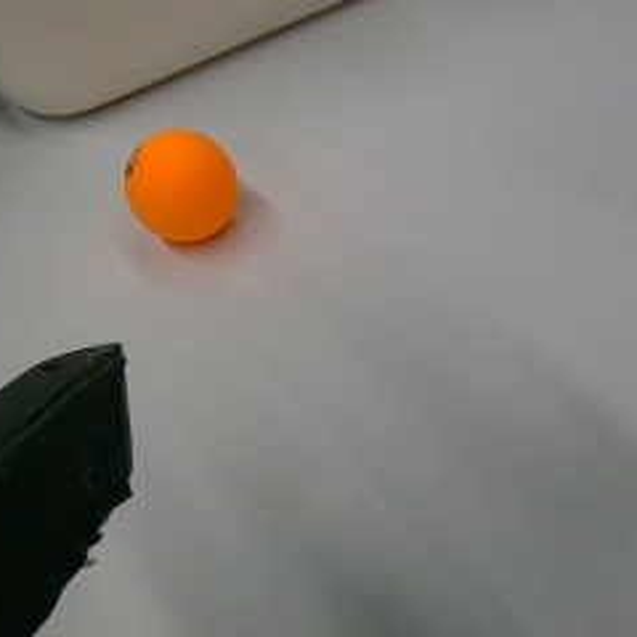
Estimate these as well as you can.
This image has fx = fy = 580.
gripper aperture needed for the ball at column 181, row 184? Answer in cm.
3.8
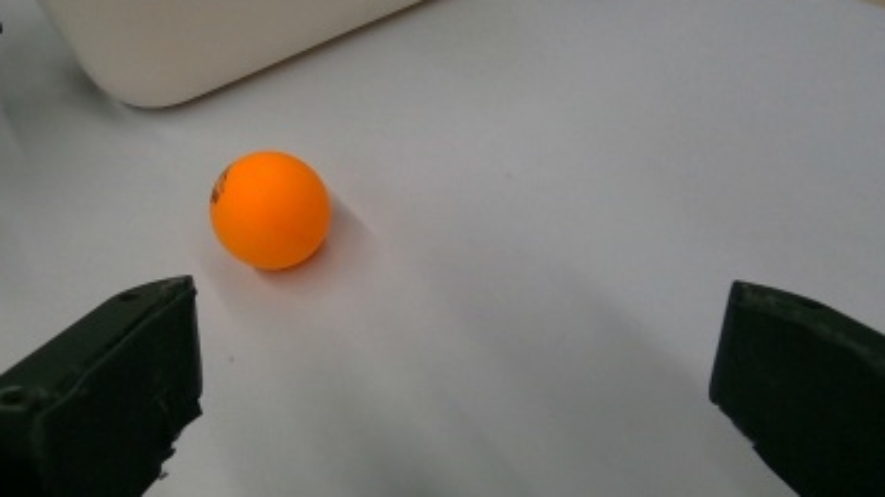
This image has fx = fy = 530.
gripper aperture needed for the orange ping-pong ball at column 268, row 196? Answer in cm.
3.8
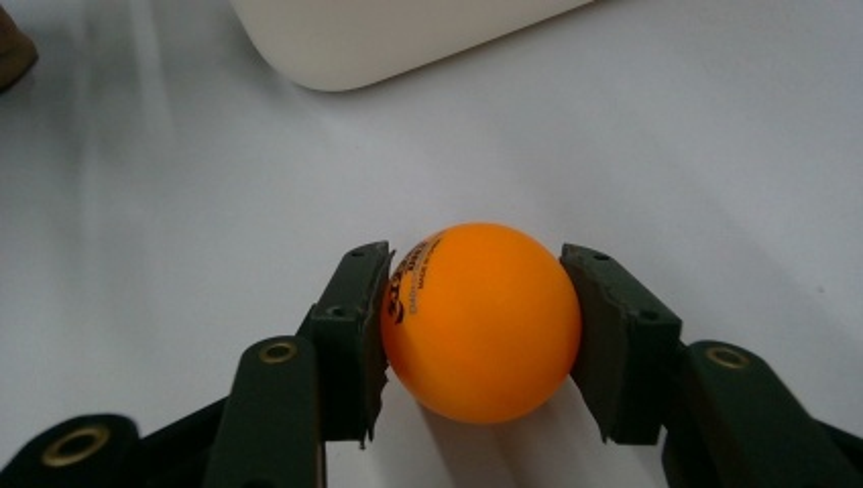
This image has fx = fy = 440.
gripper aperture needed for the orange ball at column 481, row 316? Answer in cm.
3.2
